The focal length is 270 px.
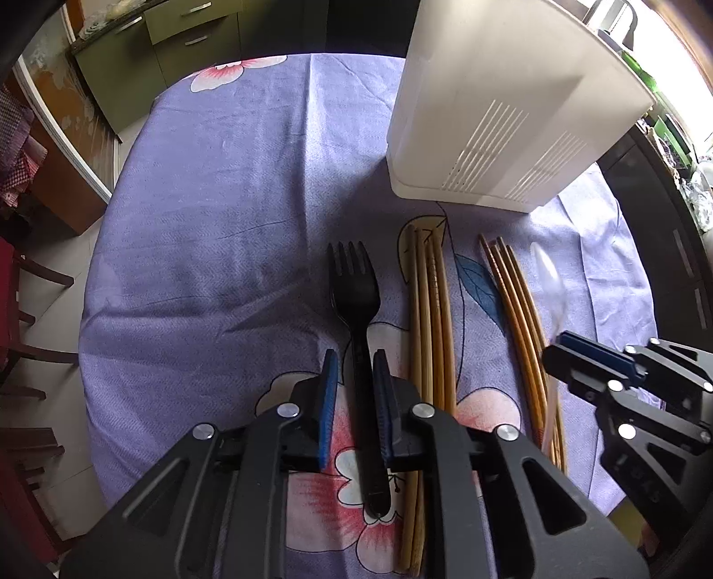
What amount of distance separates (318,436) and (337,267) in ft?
0.330

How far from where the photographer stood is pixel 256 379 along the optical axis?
13.9 cm

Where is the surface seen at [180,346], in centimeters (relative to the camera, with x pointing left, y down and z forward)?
(10.3, 3.2, 13.8)

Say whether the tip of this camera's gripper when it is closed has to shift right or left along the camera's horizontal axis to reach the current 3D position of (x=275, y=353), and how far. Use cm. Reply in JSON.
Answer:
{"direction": "left", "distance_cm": 4.3}

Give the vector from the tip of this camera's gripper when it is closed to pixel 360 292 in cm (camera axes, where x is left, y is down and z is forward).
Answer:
(-0.4, -3.4, 1.9)

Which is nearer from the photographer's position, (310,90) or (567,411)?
(567,411)

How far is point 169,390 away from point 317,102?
0.257m

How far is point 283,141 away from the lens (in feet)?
0.618

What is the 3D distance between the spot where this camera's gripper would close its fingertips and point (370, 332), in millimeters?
27

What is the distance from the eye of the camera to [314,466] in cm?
6.8

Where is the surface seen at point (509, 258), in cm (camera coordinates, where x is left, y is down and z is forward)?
(-11.4, -2.4, 17.7)

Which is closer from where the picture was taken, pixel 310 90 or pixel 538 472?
pixel 538 472

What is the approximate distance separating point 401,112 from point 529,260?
0.144 metres

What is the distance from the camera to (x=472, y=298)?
0.167 m

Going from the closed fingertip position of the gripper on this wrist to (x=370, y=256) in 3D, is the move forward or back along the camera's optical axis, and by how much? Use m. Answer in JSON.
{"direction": "forward", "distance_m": 0.036}

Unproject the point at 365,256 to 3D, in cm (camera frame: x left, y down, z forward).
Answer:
(-0.7, -2.1, 16.2)

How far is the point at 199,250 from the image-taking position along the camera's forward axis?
6.13 inches

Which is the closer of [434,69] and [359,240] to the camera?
[434,69]

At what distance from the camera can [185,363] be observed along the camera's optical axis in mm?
136

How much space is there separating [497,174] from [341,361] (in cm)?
15.1

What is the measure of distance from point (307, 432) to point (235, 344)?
87mm

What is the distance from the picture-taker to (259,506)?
0.044 meters

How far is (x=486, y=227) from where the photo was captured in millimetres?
184

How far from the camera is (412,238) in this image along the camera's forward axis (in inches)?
6.77

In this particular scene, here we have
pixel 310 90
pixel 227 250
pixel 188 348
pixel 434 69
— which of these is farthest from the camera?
pixel 310 90

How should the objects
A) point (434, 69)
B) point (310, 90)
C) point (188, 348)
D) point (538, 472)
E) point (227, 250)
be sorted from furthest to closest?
point (310, 90), point (227, 250), point (188, 348), point (434, 69), point (538, 472)

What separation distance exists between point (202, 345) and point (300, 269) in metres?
0.074
